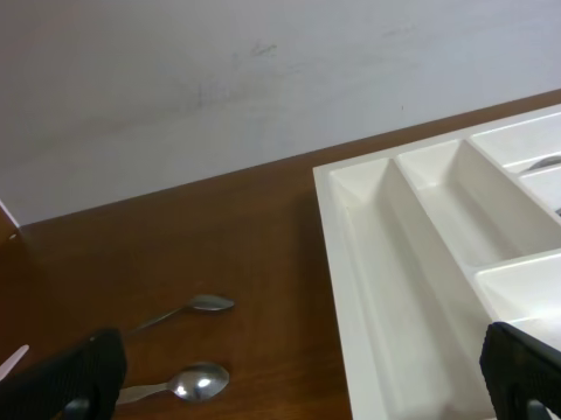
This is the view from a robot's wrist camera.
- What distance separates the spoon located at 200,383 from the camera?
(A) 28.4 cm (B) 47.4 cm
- A
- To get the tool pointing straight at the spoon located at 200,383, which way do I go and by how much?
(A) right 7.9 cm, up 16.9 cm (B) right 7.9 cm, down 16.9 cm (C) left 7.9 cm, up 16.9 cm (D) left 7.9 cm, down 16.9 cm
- D
